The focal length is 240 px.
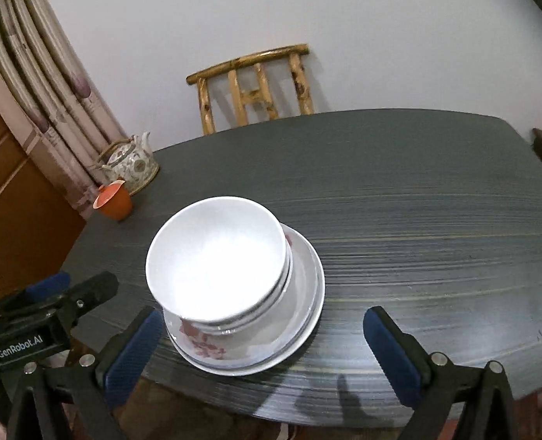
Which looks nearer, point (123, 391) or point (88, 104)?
point (123, 391)

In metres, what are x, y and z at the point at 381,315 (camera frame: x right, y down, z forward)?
(0.049, 0.040, 0.091)

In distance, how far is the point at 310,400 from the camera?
18.3 centimetres

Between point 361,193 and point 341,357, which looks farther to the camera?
point 361,193

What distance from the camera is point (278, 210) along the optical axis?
1.216 feet

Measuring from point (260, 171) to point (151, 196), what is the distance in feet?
0.922

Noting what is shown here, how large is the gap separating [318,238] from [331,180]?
117mm

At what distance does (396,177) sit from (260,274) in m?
0.291

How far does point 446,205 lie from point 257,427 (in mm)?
525

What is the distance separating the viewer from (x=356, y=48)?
54.8 centimetres

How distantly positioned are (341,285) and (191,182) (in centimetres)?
38.9

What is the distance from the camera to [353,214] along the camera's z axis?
0.324 m

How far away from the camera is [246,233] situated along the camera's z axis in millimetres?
218

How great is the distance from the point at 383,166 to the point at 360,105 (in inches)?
17.56

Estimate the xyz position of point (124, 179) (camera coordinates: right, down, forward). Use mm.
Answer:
(-377, -113, 535)

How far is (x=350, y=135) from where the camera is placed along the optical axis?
0.462 m

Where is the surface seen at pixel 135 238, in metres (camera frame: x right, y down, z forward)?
(-0.279, 0.034, 0.440)

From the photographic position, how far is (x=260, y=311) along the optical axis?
17.0cm

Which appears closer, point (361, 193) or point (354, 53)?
point (361, 193)

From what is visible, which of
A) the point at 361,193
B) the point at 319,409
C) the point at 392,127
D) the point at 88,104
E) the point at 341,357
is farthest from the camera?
the point at 88,104

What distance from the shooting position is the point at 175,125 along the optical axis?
0.932 metres

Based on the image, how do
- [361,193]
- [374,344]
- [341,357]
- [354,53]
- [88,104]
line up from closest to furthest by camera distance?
[374,344]
[341,357]
[361,193]
[354,53]
[88,104]

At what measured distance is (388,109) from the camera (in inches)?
20.04
